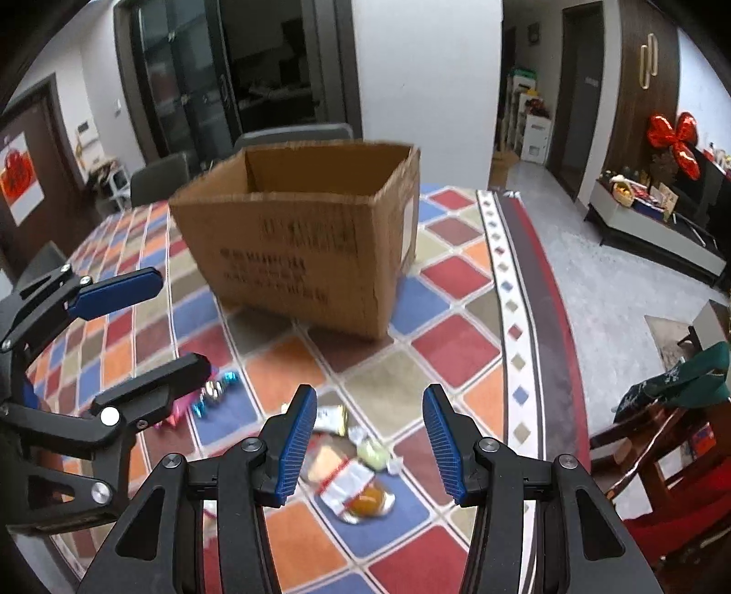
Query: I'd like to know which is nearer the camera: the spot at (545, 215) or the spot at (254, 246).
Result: the spot at (254, 246)
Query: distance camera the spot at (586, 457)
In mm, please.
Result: around 173 mm
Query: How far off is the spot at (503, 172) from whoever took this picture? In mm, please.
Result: around 1429 mm
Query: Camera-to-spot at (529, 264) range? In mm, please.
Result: around 337 mm
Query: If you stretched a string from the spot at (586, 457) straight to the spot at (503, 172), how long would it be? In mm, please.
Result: around 1724 mm
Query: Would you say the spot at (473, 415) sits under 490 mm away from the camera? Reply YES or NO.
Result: YES
